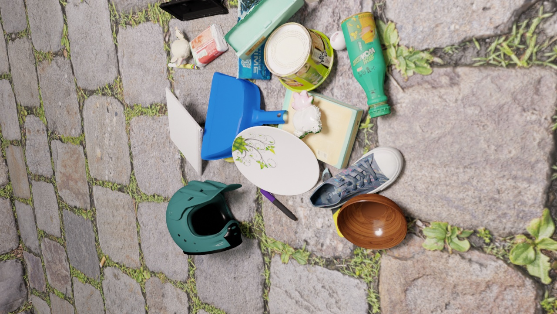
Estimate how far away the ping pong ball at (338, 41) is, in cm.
86.9
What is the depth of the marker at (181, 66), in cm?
121.5
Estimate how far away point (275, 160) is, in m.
0.986
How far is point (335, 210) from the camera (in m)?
0.957
